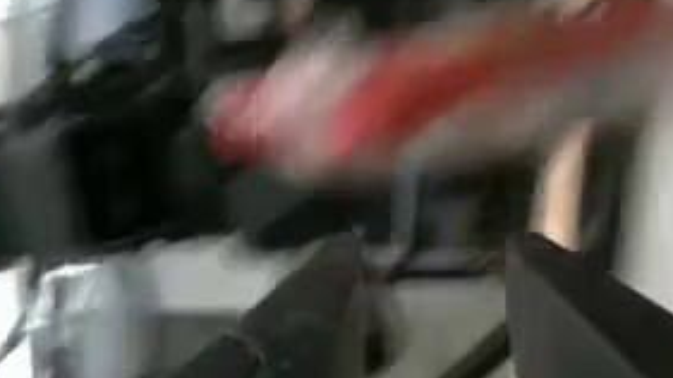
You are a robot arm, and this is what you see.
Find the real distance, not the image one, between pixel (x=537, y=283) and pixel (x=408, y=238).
108.6 inches or so.
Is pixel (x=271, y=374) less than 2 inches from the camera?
no
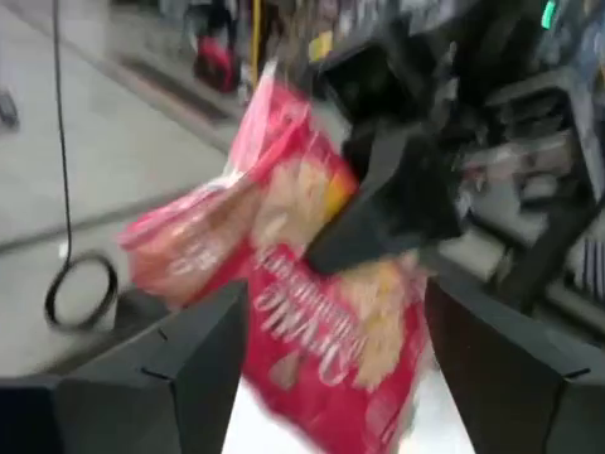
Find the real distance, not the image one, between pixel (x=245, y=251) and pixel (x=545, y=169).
5.3 inches or so.
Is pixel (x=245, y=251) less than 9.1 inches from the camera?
yes
